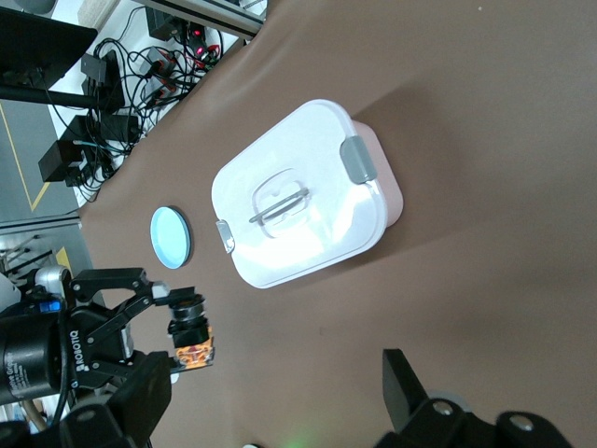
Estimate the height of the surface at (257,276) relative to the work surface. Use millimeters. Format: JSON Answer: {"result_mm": 154}
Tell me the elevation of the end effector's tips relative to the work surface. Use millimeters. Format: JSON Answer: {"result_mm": 488}
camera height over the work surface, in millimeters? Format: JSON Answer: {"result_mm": 600}
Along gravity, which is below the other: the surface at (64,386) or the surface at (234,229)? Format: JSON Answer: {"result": "surface at (234,229)"}
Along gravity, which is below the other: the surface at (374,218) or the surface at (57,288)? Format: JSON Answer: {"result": "surface at (374,218)"}
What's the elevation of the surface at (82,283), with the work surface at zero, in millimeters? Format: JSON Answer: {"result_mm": 479}
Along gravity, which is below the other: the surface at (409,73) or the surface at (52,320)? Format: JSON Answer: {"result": "surface at (409,73)"}
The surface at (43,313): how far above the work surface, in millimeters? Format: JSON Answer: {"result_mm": 508}
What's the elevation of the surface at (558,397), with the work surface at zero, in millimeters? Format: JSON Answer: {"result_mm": 0}
